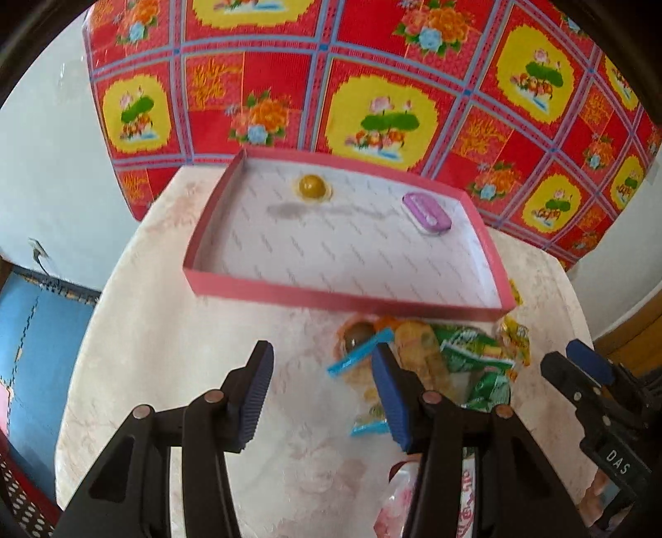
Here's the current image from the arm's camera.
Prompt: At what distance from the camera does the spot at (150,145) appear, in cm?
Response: Roughly 23.3 cm from the viewpoint.

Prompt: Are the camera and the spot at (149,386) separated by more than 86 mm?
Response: Yes.

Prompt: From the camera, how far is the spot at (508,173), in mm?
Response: About 235 mm.

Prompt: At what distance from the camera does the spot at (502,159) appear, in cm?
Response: The spot at (502,159) sits about 22.1 cm away.

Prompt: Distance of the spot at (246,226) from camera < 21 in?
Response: Yes.

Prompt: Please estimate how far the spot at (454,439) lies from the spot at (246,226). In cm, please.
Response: They're about 21.6 cm apart.

